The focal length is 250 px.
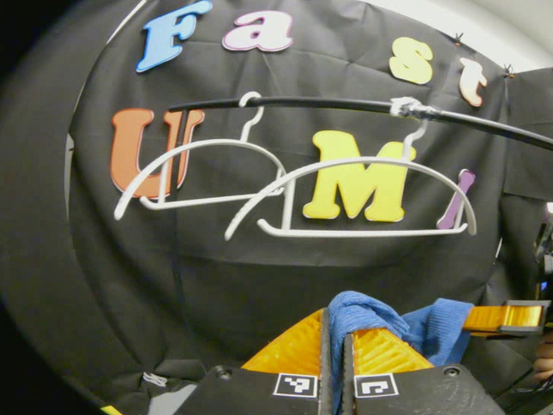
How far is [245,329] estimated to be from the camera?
74.2cm

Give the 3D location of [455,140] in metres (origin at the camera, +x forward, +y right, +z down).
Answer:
(0.615, 0.589, -0.265)

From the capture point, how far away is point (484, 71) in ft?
1.765

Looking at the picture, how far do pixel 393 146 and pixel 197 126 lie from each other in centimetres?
58.7

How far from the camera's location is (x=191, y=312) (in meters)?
0.715

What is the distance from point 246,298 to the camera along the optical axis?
0.716 meters

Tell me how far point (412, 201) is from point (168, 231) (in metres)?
0.782

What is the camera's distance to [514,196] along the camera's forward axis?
570mm

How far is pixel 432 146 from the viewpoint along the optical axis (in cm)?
64.3

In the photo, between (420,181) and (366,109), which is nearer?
(366,109)

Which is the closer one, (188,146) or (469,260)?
(188,146)

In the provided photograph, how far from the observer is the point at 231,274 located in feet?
2.279

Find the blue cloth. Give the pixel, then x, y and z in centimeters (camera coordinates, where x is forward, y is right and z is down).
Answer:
[370, 316], at (11.2, 4.8, 6.9)

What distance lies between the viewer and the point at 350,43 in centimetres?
59.2

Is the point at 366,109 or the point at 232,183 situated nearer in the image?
the point at 366,109

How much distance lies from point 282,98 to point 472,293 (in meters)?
1.111

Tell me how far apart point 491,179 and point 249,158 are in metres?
0.858

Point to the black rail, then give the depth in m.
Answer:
[400,111], 0.223 m

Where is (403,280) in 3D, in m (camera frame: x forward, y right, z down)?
(0.736, 0.439, 0.307)
